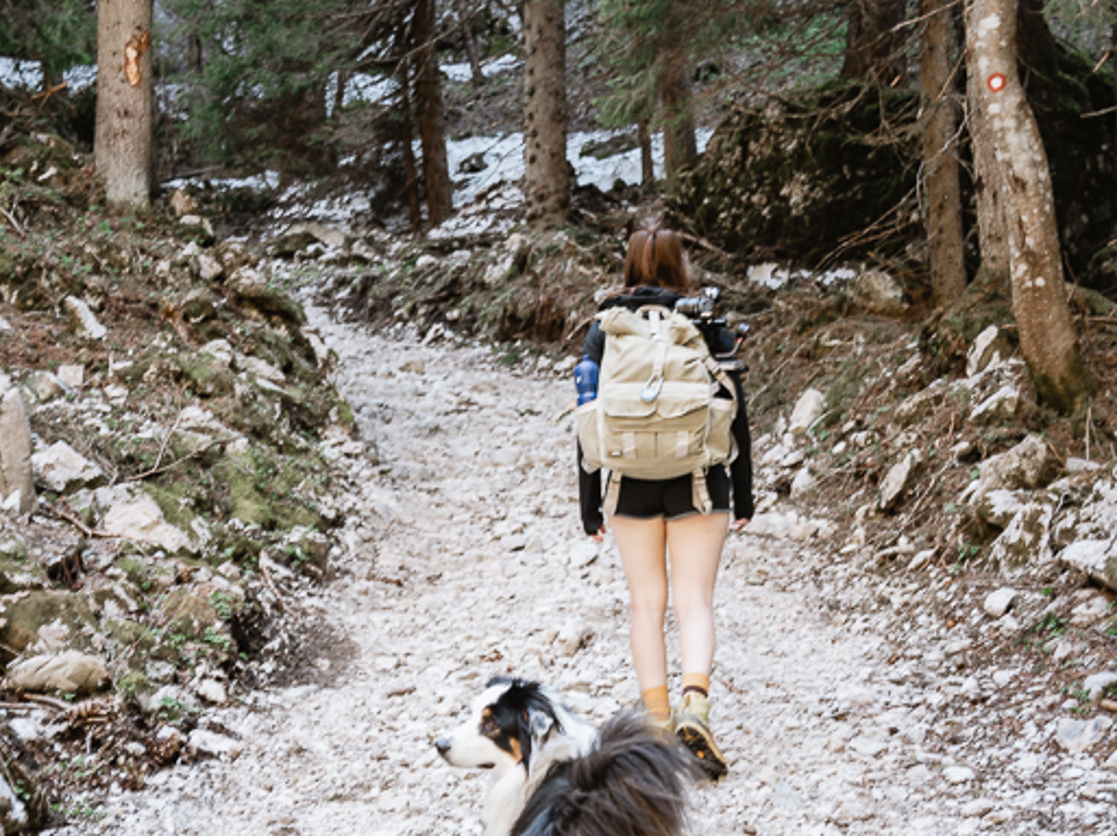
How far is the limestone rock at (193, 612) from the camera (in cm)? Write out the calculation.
Opposite edges: (156, 615), (222, 615)
Physical size ≈ 34.8 cm
Size in pixels = 222 - 156 = 66 px
Focal length ≈ 1240 px
Depth = focal length · physical size / size in pixels = 1240 · 34.8 / 66 = 653.8 cm
